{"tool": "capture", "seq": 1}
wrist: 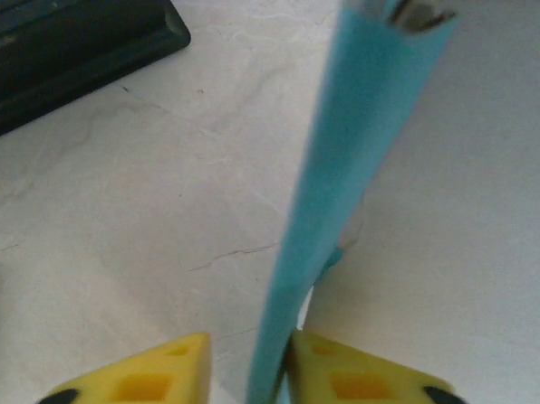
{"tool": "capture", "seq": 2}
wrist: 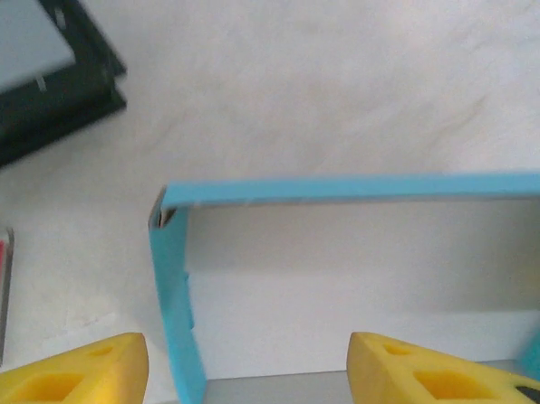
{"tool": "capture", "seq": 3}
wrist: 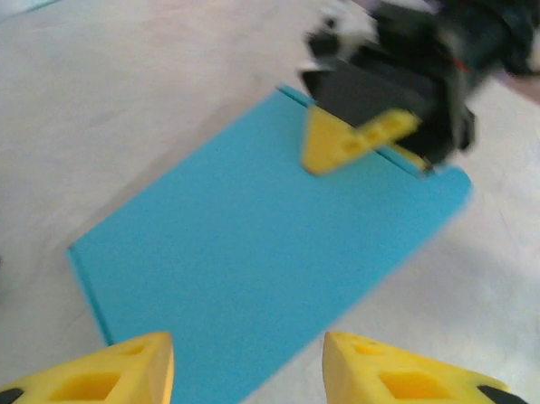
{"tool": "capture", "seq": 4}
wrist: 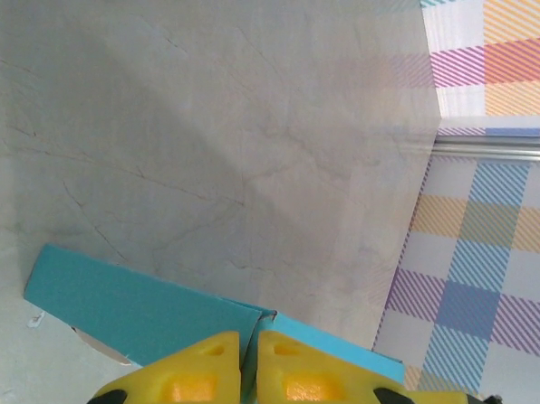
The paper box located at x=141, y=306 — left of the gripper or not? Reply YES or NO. YES
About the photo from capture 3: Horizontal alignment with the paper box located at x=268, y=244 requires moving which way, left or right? right
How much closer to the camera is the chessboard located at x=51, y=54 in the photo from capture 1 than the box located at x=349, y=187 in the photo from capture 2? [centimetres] 3.1 cm
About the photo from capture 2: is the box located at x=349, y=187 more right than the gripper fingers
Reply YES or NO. YES
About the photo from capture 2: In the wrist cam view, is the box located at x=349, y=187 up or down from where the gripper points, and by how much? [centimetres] up: 2.7 cm
